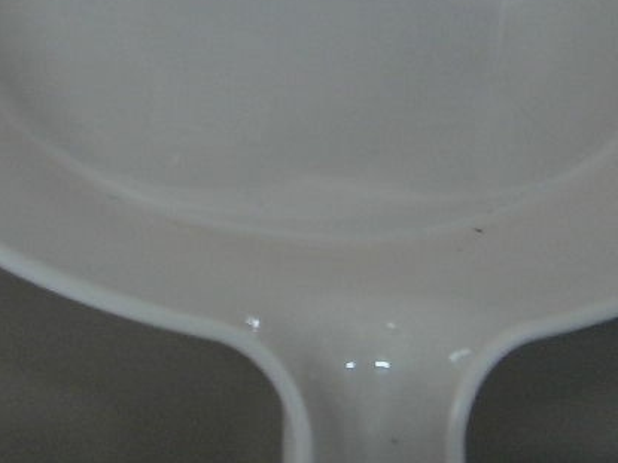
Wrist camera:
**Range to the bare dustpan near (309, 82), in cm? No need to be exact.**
18 cm

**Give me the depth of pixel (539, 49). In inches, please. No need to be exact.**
7 in

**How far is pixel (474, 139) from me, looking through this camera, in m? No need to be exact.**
0.19 m

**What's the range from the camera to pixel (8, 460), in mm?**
192 mm

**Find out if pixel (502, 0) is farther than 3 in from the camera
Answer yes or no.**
yes

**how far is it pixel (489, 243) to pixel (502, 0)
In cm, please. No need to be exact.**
7 cm

